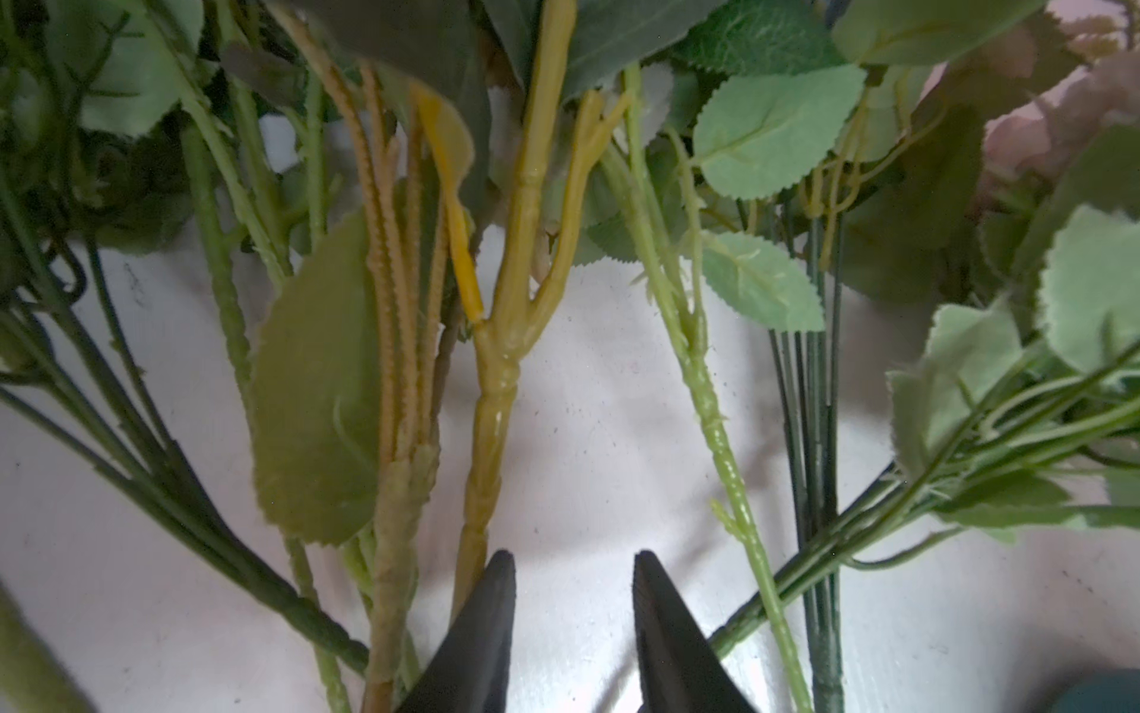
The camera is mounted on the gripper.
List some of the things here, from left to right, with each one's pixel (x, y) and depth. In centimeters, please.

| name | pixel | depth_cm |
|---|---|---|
| artificial flower stem | [189, 521] | 9.7 |
| artificial flower stem | [193, 101] | 10.5 |
| artificial flower stem | [217, 249] | 12.7 |
| artificial flower stem | [267, 199] | 11.2 |
| artificial flower stem | [316, 167] | 11.8 |
| artificial flower stem | [592, 135] | 8.8 |
| artificial flower stem | [632, 81] | 9.1 |
| artificial flower stem | [633, 200] | 9.6 |
| artificial flower stem | [699, 346] | 10.3 |
| artificial flower stem | [821, 603] | 12.5 |
| artificial flower stem | [825, 554] | 11.8 |
| artificial flower stem | [827, 675] | 12.5 |

